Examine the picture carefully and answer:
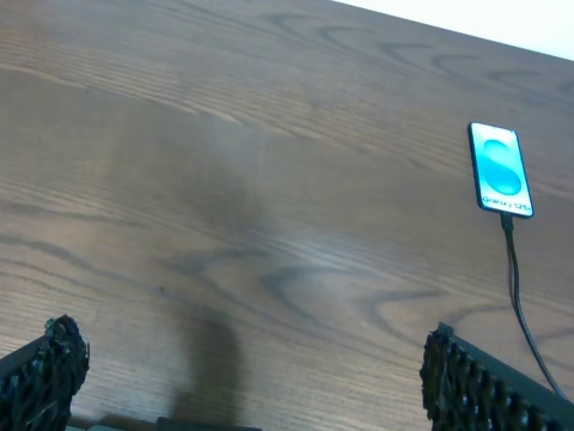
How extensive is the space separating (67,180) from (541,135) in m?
0.70

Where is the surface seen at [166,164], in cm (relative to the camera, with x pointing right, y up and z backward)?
(-15.1, 6.4, -47.6)

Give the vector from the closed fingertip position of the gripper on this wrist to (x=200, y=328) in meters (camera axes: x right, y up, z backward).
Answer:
(-0.080, -0.082, -0.297)

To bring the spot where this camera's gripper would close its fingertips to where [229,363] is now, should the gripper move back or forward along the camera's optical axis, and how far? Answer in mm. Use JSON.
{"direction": "forward", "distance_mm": 288}

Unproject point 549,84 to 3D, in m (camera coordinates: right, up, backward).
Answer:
(0.462, 0.232, -0.722)

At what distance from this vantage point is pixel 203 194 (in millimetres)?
467

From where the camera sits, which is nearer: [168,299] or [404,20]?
[168,299]

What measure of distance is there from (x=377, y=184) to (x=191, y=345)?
312 mm

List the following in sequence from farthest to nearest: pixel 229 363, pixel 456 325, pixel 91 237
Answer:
pixel 456 325, pixel 91 237, pixel 229 363

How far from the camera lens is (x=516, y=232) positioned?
53.9 cm

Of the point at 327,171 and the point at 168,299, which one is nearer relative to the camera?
the point at 168,299

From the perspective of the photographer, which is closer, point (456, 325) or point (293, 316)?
point (293, 316)

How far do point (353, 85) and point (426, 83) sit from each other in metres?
0.13

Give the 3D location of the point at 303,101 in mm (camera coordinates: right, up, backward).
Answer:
(23, 169, -578)

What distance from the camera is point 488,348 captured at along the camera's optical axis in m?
0.45

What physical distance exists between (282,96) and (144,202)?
0.862ft

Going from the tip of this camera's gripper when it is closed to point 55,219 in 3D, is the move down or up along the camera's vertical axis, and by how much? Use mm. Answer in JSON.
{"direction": "up", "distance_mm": 29}

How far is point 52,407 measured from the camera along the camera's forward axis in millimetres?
81

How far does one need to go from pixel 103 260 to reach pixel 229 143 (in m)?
0.22

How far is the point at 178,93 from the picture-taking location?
537 millimetres

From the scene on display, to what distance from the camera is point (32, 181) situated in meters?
0.43

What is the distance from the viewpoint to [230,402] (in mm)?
366

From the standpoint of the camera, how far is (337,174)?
526mm

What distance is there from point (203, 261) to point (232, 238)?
1.70 inches

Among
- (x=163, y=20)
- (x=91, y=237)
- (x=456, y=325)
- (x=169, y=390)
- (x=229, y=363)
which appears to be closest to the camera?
(x=169, y=390)

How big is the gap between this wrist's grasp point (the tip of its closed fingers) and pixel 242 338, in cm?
31.8

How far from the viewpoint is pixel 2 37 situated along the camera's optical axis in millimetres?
519
